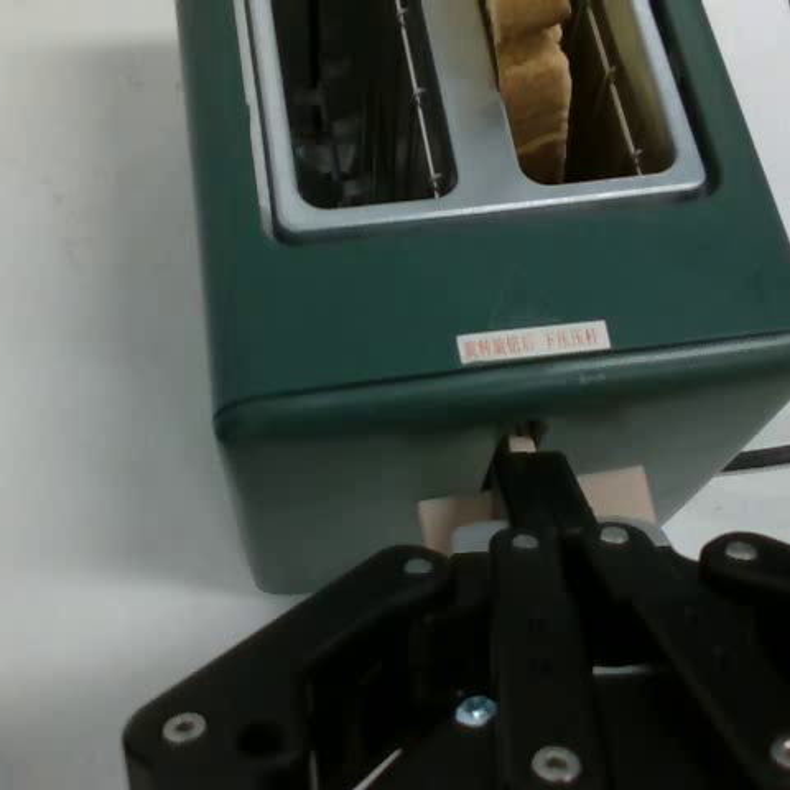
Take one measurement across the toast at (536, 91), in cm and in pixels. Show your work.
True size ≈ 1.6 cm
Endpoints: (501, 92), (570, 91)
Size in pixels = sqrt((570 - 501)^2 + (92 - 91)^2) = 69 px
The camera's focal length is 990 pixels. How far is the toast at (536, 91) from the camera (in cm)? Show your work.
Distance = focal length * true size / size in pixels = 990 * 1.6 / 69 = 23.0 cm
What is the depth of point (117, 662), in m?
0.324
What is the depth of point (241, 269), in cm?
20.1
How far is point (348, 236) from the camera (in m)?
0.205
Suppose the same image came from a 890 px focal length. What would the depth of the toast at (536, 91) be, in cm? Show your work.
Distance = focal length * true size / size in pixels = 890 * 1.6 / 69 = 20.6 cm
